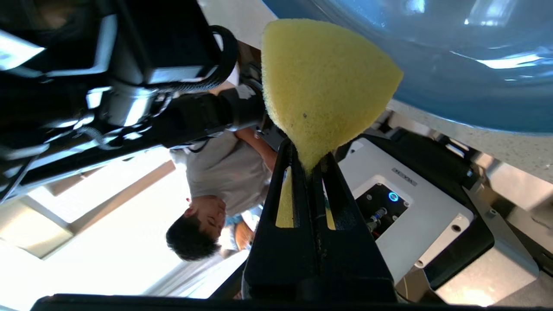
Please identify which of point (233,204) and point (99,268) is nearest the camera. point (233,204)
Checking: how far is point (395,196) from my camera right now? 15.4 inches
Which is closer: point (69,106), point (116,215)? point (69,106)
Where along the depth axis is point (427,271), counting from the camera? 17.8 inches
please estimate depth for point (522,183) 36.5 inches
In the actual world, point (116,215) is how far from point (233,204)? 100.4 inches
Give an estimate of the distance between point (427,271) and point (522,183). 30.0 inches
